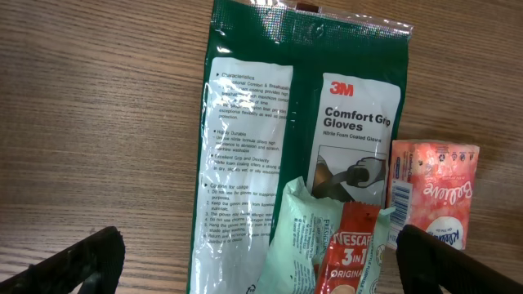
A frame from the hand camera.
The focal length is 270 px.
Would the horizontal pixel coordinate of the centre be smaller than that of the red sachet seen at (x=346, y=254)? yes
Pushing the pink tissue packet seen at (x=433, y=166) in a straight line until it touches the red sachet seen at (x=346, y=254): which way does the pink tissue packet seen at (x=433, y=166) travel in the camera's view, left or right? left
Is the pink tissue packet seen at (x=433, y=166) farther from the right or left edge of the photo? left
